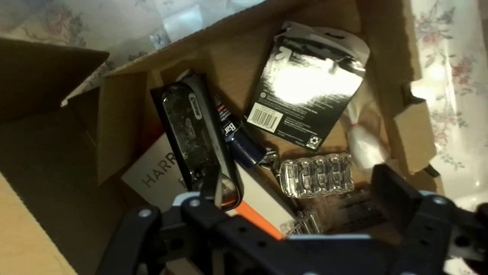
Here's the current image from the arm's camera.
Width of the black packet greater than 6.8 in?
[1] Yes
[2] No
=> 2
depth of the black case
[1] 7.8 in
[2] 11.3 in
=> 2
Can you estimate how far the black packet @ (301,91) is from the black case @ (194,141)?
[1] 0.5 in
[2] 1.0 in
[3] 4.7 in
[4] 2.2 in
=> 3
